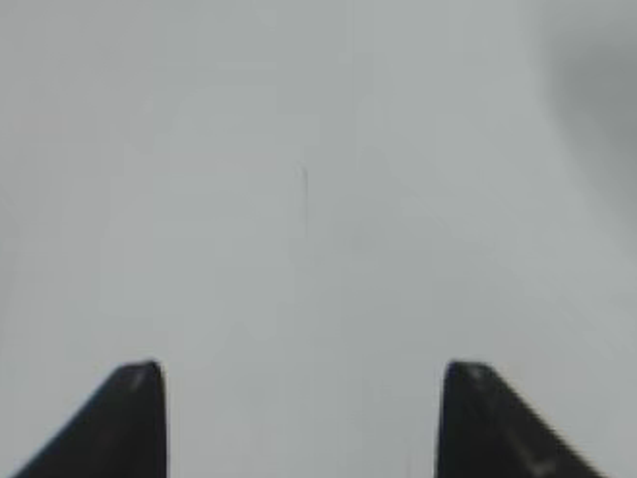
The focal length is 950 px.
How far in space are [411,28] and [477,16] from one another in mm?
39

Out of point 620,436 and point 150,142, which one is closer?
point 620,436

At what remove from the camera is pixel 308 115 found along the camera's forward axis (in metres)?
0.496

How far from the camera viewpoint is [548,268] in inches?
17.19

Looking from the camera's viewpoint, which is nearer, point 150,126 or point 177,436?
point 177,436

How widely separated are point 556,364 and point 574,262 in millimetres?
56

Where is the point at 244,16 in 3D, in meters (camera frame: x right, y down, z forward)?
(-0.043, -0.130, 0.546)

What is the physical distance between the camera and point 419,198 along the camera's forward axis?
18.16 inches

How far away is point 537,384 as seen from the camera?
401 mm

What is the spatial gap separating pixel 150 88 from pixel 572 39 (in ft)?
0.771

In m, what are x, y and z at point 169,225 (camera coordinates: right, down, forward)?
(-0.071, -0.006, 0.451)

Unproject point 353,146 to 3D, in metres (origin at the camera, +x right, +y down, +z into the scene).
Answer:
(0.018, -0.047, 0.482)

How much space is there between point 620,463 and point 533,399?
39 mm

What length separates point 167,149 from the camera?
1.575ft

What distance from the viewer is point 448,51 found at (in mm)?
526

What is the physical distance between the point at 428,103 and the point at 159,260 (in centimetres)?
16.7

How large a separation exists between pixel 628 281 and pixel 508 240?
54 mm

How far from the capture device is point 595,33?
53.4 cm

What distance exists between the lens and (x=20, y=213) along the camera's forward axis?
45.4cm

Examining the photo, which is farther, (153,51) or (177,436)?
(153,51)

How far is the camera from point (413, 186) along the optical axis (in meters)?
0.465
